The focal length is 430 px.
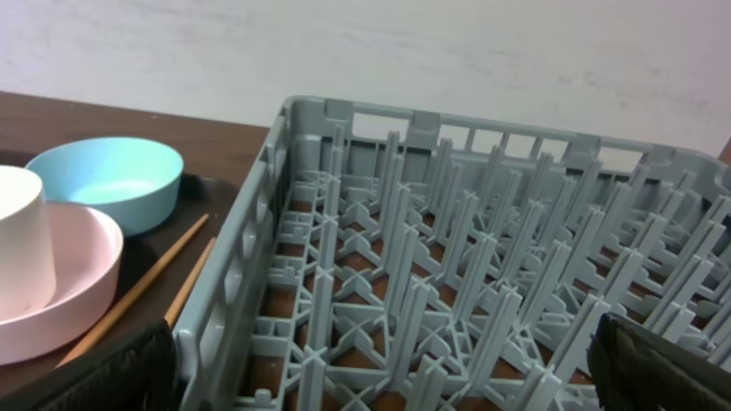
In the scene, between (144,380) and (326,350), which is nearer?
(144,380)

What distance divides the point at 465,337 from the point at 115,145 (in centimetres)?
35.9

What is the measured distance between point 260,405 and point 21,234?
16.5 centimetres

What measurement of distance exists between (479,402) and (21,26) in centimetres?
67.3

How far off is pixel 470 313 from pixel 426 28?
14.53 inches

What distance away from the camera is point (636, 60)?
1.770ft

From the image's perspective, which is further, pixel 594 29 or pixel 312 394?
pixel 594 29

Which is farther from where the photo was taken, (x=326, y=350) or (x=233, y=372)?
(x=326, y=350)

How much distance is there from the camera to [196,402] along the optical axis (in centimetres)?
16.9

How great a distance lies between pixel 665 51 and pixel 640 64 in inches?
1.26

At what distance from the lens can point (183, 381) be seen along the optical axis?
16.3 cm

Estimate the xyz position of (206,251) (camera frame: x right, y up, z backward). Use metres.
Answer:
(-0.133, -0.038, -0.359)

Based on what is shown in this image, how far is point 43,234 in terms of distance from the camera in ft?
0.859

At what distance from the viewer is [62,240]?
314 millimetres

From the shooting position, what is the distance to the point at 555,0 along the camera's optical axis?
1.662ft

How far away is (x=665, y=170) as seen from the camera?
1.481 ft

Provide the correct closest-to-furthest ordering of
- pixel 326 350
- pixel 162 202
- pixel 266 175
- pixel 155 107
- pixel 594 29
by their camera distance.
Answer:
pixel 326 350 → pixel 266 175 → pixel 162 202 → pixel 594 29 → pixel 155 107

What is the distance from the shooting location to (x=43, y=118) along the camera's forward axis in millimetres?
532

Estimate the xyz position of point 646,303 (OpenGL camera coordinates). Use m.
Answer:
(0.244, -0.085, -0.360)

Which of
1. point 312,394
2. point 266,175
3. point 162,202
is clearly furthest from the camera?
point 162,202

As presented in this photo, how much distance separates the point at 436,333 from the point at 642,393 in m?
0.237

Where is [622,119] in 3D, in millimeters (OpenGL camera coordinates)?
(360, 121, -579)

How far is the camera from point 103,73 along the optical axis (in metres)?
0.564
